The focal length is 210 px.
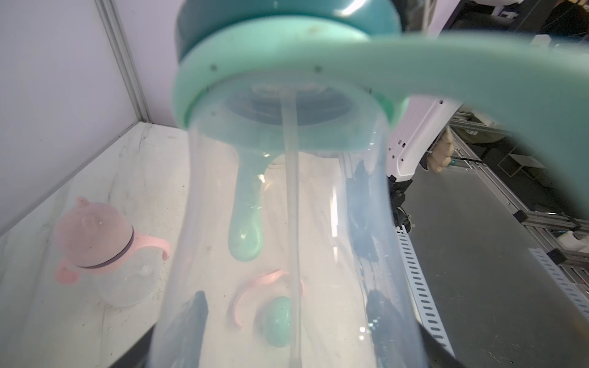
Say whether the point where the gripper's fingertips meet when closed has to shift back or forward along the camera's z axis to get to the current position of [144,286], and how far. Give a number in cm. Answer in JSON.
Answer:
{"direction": "forward", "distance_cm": 26.7}

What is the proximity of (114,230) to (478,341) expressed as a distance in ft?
2.029

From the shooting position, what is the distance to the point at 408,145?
38.2cm

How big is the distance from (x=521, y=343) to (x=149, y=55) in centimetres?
110.0

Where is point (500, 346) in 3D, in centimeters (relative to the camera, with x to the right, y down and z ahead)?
(38.8, 28.6, 38.1)

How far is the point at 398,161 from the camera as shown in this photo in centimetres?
40.3

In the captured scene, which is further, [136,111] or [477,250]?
[136,111]

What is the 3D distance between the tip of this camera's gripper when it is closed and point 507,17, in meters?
0.394

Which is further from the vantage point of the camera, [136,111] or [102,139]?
[136,111]

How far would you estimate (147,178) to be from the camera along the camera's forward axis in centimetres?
53.5

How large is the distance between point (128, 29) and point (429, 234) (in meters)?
0.981

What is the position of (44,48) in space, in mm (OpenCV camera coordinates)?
(-521, -265, 439)

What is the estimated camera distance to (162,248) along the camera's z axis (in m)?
0.316

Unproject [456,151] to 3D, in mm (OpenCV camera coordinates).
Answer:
(716, -118, 890)

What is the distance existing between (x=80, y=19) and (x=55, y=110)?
21.9 cm

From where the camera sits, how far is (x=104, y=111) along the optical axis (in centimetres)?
60.0

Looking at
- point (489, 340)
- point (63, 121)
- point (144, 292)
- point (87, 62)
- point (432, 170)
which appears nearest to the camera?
point (144, 292)

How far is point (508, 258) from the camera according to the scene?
52.9 centimetres

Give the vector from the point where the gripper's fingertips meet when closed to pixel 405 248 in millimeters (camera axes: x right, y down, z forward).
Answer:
(280, 102, 407)

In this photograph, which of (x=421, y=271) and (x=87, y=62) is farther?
(x=87, y=62)

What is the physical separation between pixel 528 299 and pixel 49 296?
36.41 inches

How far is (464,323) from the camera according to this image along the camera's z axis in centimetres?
40.2

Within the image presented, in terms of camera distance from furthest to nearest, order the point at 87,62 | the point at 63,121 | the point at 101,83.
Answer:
the point at 101,83 → the point at 87,62 → the point at 63,121

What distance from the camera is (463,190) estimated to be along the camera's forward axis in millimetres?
703

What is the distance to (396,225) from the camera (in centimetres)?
54.4

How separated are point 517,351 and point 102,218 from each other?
69.8cm

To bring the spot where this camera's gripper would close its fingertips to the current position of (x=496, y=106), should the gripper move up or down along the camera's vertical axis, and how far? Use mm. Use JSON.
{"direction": "up", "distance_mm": 68}
